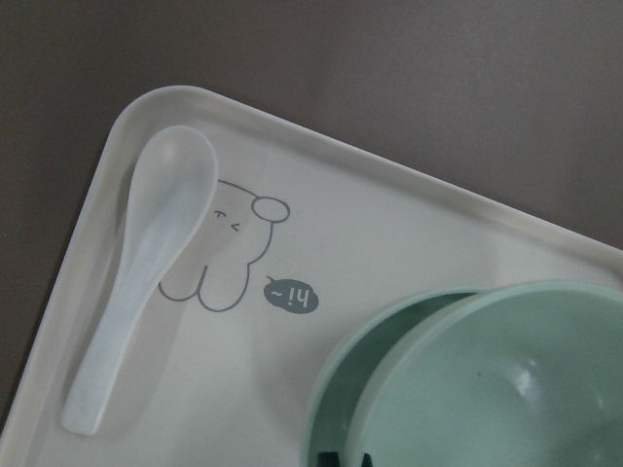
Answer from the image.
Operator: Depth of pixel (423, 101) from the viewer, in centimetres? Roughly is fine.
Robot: 24 cm
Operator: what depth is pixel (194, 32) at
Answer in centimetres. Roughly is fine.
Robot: 22 cm
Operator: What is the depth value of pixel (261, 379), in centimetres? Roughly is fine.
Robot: 23 cm
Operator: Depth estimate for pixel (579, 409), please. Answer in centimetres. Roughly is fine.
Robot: 19 cm
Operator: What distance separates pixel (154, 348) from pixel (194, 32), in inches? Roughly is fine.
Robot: 6 in
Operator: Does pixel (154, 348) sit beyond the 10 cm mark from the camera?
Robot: yes
